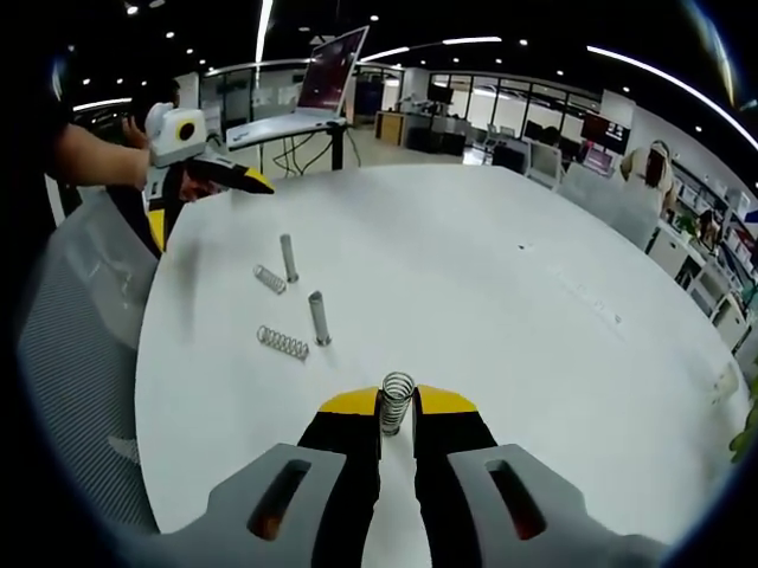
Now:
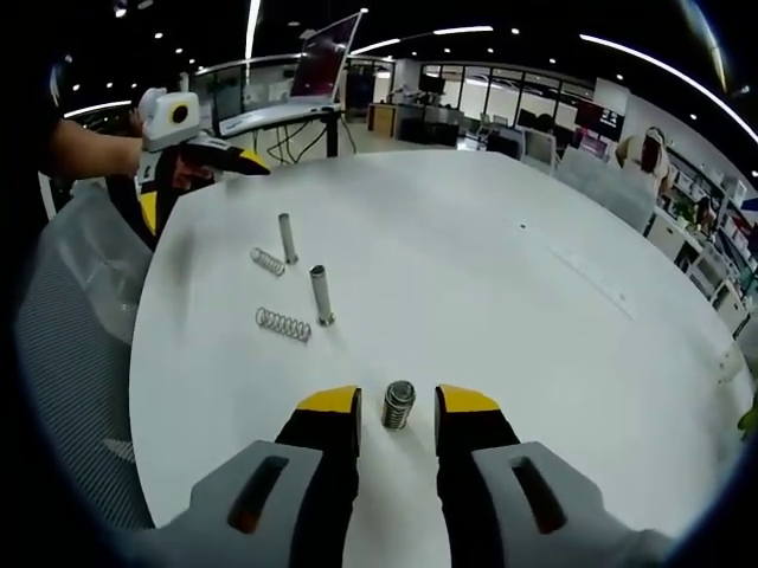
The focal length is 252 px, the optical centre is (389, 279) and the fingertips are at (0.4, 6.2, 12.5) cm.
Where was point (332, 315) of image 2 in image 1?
[328, 336]
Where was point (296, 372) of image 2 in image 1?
[294, 388]
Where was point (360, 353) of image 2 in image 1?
[354, 372]
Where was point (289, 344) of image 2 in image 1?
[288, 361]
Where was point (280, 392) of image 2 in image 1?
[278, 405]
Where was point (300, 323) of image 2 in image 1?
[298, 342]
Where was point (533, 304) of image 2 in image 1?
[526, 328]
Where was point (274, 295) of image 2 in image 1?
[275, 312]
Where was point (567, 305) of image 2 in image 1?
[561, 328]
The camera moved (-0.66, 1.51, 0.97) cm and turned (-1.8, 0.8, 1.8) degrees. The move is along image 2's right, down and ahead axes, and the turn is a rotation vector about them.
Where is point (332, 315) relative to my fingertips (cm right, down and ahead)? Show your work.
In image 1: (328, 336)
Lens distortion: too large to triangulate
Depth by eye ~ 21.1 cm
Right of the camera ~ -4.9 cm
Down from the camera ~ 3.1 cm
Offset = (right, down, depth) - fingertips = (-4.9, 3.1, 21.1) - (0.4, 6.2, 12.5) = (-5.3, -3.1, 8.6) cm
Would closing now pinch that exact spot? no
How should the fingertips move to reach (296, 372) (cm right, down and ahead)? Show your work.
In image 1: (294, 388)
Lens distortion: too large to triangulate
Depth by eye ~ 17.3 cm
Right of the camera ~ -7.1 cm
Down from the camera ~ 7.1 cm
Offset = (right, down, depth) - fingertips = (-7.1, 7.1, 17.3) - (0.4, 6.2, 12.5) = (-7.5, 0.9, 4.8) cm
Would closing now pinch that exact spot? no
